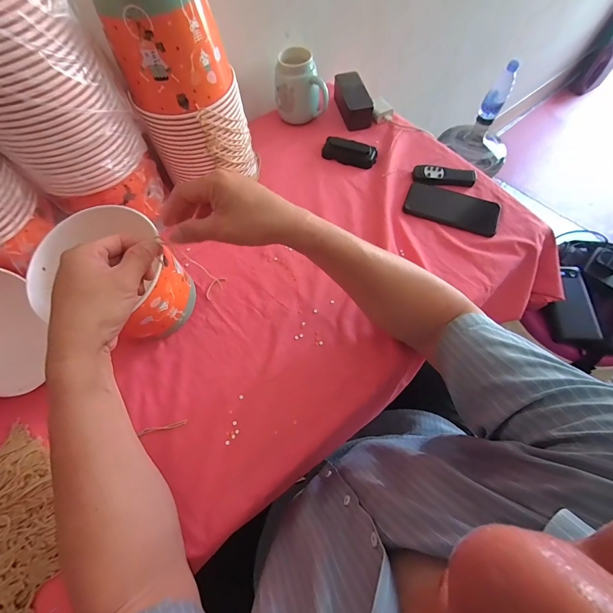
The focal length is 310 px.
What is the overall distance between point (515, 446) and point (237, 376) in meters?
0.337

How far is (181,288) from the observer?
0.431m

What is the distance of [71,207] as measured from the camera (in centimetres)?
45.7

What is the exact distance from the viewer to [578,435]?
0.227m

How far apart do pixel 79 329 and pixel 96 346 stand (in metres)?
0.020

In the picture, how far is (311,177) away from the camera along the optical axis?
61.3 centimetres

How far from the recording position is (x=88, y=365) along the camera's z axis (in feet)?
0.902

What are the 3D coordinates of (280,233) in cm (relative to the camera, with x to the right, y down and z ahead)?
(-2.8, -7.7, 33.1)

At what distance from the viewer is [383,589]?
0.744ft

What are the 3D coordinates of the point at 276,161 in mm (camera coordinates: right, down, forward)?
(-63, -300, 642)

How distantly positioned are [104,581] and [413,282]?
411mm

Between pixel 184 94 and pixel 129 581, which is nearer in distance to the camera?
pixel 129 581

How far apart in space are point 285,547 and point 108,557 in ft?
0.605

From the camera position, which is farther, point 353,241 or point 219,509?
point 219,509

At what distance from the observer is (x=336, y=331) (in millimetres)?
481

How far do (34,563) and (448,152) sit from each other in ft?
2.950

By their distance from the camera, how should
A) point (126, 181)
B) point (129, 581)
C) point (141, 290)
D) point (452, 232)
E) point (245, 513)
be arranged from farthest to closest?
point (452, 232)
point (126, 181)
point (245, 513)
point (141, 290)
point (129, 581)

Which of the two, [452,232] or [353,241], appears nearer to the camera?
[353,241]

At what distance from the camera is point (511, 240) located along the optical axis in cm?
54.2

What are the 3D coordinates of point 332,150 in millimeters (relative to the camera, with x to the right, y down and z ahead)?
(52, -319, 636)

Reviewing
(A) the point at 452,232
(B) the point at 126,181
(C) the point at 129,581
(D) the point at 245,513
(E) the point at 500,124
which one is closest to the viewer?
(C) the point at 129,581

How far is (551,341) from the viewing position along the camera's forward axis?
0.593m

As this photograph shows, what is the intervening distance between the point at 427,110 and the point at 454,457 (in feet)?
5.824
